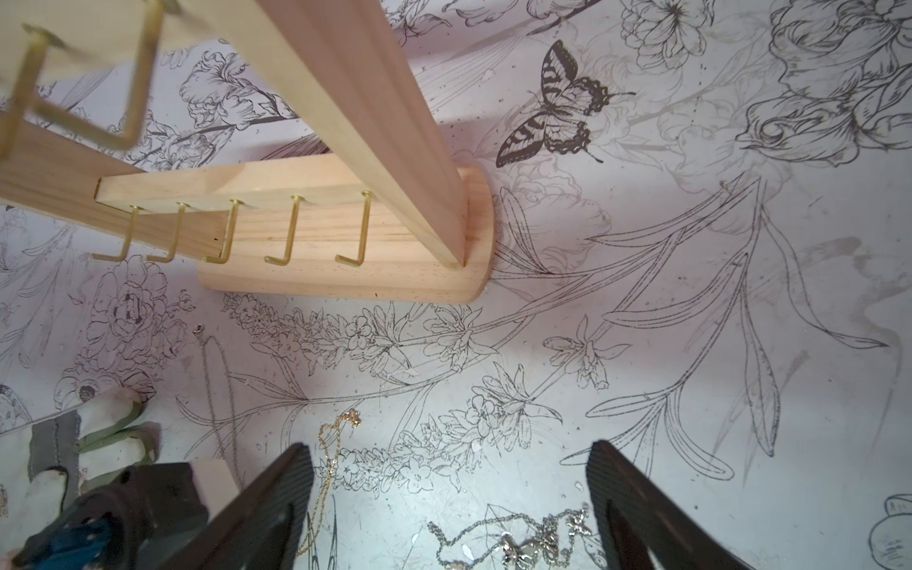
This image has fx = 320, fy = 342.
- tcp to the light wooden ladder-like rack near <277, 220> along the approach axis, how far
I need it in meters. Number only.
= 0.184
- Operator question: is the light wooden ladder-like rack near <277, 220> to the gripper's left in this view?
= yes
